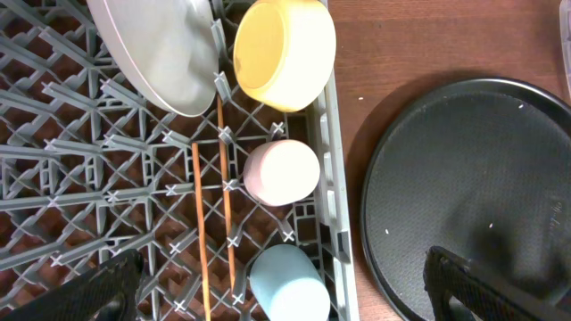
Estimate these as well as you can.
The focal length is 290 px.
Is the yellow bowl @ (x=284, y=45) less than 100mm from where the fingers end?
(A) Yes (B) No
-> B
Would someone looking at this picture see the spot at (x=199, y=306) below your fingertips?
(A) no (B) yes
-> B
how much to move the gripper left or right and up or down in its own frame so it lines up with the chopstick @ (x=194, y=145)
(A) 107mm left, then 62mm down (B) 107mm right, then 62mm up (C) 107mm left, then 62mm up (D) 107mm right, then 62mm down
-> A
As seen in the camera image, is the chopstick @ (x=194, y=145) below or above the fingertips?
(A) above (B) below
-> A
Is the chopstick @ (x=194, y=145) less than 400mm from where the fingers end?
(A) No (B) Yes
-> B
